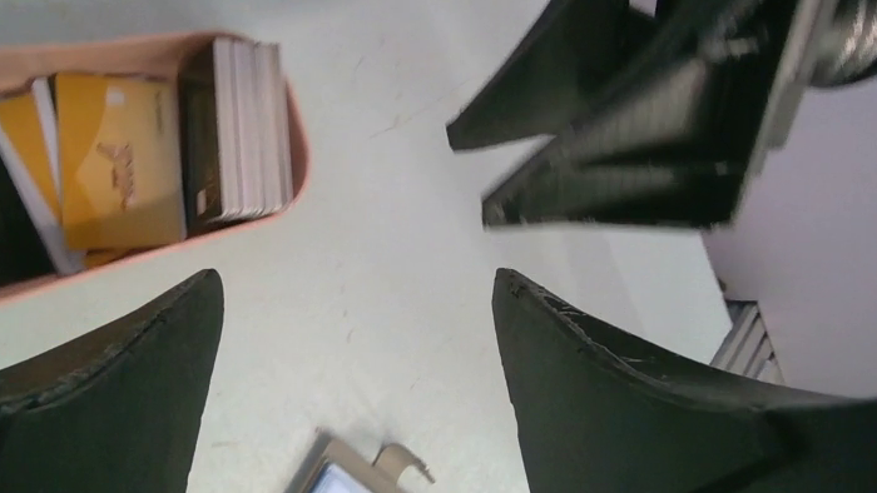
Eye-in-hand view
End to end, the orange-yellow VIP card located at <118, 111> spans about nine centimetres.
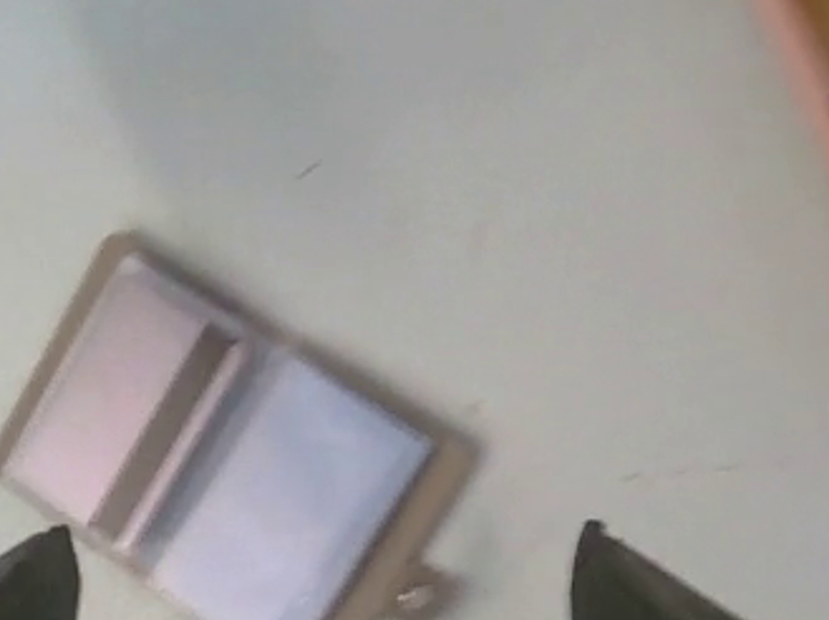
End to end, the card holder located at <238, 467> spans about eighteen centimetres.
